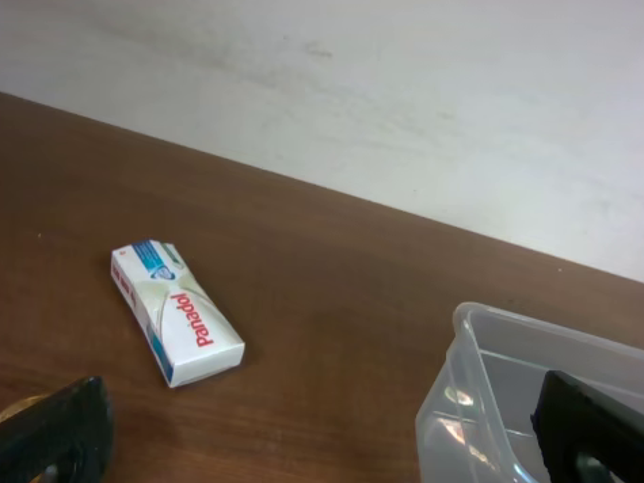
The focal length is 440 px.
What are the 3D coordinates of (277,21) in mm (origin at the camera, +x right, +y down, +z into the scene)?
(-53, -264, 526)

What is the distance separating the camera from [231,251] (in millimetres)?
427

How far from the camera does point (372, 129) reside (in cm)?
58.2

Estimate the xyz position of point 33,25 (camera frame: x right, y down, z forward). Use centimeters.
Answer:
(-35.3, -26.5, 53.8)

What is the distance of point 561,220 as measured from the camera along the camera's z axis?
63.2 cm

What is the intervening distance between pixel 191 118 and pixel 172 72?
0.197ft

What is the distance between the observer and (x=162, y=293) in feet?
1.001

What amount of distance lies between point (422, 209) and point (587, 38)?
288 millimetres

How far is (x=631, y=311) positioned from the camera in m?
0.579

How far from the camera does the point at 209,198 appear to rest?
502 mm

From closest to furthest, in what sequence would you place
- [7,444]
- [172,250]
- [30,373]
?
[7,444] → [30,373] → [172,250]

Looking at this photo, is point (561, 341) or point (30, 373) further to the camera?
point (561, 341)

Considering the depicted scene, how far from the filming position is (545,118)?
566 millimetres

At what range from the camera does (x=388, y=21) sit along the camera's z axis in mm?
521

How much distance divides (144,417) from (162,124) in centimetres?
43.6

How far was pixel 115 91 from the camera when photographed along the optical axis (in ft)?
1.880

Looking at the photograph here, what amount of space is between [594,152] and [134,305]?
59.3 centimetres

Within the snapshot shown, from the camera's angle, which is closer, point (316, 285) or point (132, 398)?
point (132, 398)

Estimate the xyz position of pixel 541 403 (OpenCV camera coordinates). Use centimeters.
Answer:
(4.8, 3.5, 9.4)

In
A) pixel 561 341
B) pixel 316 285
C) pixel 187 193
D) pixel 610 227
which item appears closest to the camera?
pixel 561 341

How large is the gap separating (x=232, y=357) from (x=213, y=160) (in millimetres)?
359

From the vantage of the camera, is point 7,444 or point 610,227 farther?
point 610,227

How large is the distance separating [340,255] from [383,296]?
0.069m
